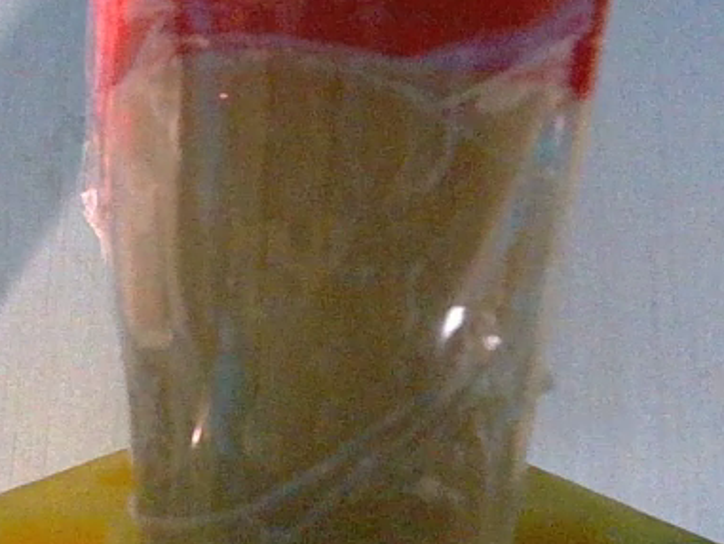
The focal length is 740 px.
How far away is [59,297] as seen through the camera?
12.3cm

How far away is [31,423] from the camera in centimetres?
12.1

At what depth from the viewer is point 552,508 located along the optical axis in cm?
7.5

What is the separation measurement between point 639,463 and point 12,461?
111 millimetres

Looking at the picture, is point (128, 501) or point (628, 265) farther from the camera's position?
point (628, 265)

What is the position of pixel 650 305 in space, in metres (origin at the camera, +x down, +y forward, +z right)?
(0.006, 0.148, 0.054)

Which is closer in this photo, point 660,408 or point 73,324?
point 73,324

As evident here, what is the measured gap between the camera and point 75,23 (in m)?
0.128

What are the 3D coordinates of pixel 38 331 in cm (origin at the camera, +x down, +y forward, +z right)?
(1.0, 12.2, -5.5)

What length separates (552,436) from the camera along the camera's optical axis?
0.141 meters

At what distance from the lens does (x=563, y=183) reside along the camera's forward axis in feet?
0.480

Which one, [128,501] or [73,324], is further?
[73,324]

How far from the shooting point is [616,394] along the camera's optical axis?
0.144m

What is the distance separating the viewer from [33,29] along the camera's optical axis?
0.416 ft

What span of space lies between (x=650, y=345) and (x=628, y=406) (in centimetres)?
1.2

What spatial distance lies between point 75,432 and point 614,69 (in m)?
0.123

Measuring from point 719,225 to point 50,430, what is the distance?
131 millimetres
